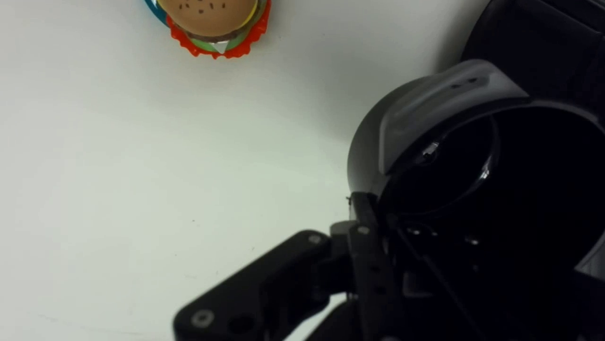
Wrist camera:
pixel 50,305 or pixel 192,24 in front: pixel 192,24
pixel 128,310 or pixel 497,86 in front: pixel 497,86
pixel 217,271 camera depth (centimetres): 33
